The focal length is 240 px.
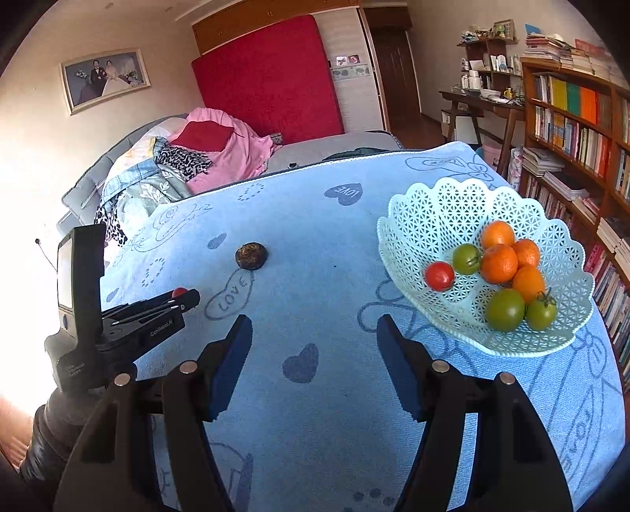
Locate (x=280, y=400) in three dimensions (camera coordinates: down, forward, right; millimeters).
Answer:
(114, 171, -25)

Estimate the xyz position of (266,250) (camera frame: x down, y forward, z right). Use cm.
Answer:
(-1.0, 31.7, -6.0)

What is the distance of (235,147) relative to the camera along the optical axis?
164.1 centimetres

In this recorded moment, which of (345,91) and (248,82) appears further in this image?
(345,91)

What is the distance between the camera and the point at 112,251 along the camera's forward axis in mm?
1038

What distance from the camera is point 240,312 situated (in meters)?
0.250

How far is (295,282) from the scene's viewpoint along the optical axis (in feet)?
0.863

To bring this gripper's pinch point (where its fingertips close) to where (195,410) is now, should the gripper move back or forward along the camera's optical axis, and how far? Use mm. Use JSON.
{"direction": "back", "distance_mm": 73}

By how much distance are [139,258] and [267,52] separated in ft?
10.220

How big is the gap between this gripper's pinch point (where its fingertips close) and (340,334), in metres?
0.083

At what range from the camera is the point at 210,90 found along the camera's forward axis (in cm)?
256.2

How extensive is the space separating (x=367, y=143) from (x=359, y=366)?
183.5 centimetres

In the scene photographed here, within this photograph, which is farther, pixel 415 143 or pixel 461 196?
pixel 415 143

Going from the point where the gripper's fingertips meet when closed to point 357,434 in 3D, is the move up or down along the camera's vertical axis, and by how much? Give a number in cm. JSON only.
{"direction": "down", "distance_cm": 8.8}

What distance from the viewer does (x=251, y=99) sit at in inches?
101.87

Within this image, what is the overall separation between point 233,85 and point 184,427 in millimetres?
3533

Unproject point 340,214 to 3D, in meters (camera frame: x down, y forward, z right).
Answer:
(-0.061, 0.334, 0.039)

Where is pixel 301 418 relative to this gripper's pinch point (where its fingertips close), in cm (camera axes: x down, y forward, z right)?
(8.6, 2.6, -1.0)

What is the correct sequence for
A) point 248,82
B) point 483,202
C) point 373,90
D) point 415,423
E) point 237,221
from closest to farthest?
point 415,423, point 483,202, point 237,221, point 248,82, point 373,90

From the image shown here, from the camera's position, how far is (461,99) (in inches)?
58.54

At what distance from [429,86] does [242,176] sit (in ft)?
13.144

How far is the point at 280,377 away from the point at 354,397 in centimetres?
6.5

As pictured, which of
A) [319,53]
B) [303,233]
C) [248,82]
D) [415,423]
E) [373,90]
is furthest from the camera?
[373,90]

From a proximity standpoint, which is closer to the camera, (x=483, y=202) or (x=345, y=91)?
(x=483, y=202)

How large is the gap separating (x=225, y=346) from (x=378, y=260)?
199 mm

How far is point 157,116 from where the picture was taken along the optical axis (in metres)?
1.914

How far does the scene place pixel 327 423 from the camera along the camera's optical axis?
0.488ft
